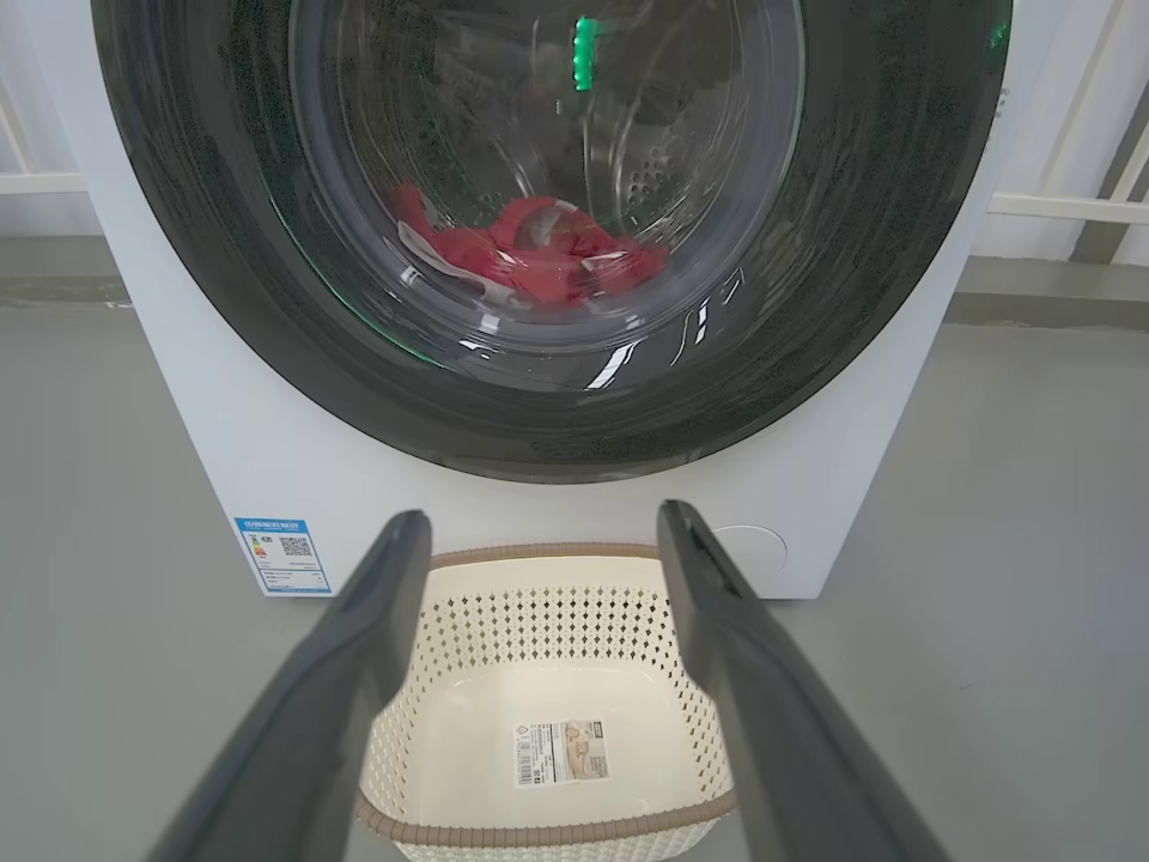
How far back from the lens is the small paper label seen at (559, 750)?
47.8cm

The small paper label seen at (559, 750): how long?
7.6cm

